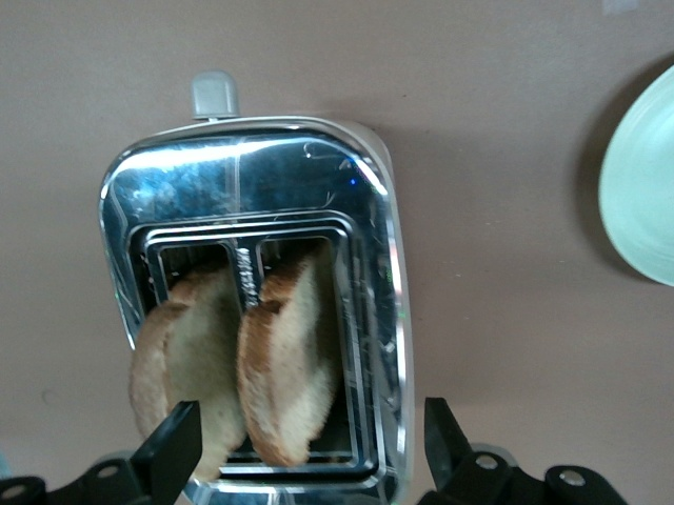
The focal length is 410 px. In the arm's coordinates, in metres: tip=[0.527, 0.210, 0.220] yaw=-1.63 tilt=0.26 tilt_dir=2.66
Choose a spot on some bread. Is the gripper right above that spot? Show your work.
Bread: at (289, 362)
Spot straight below the gripper: (334, 332)
Error right in the image ≈ -0.017 m
Error up in the image ≈ 0.003 m
Image right, in the arm's axes = (cos(yaw), sin(yaw)) = (cos(-1.63), sin(-1.63)) = (-0.059, -0.998)
Image up, in the arm's axes = (-sin(yaw), cos(yaw)) = (0.998, -0.059)
Move = error right × image right + error up × image up = -0.017 × (-0.059, -0.998) + 0.003 × (0.998, -0.059) = (0.004, 0.017) m
Target = tip + move = (0.527, 0.210) + (0.004, 0.017) = (0.531, 0.227) m
Length of the move = √(0.004² + 0.017²) = 0.017 m
Lined up (within 0.02 m)? 0.017 < 0.02, so yes
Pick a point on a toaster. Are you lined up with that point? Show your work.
Toaster: at (228, 188)
Spot straight below the gripper: (334, 332)
Error right in the image ≈ -0.046 m
Error up in the image ≈ 0.082 m
Image right, in the arm's axes = (cos(yaw), sin(yaw)) = (cos(-1.63), sin(-1.63)) = (-0.059, -0.998)
Image up, in the arm's axes = (-sin(yaw), cos(yaw)) = (0.998, -0.059)
Move = error right × image right + error up × image up = -0.046 × (-0.059, -0.998) + 0.082 × (0.998, -0.059) = (0.085, 0.041) m
Target = tip + move = (0.527, 0.210) + (0.085, 0.041) = (0.612, 0.251) m
Length of the move = √(0.085² + 0.041²) = 0.094 m
Lined up (within 0.02 m)? 0.094 ≥ 0.02, so no
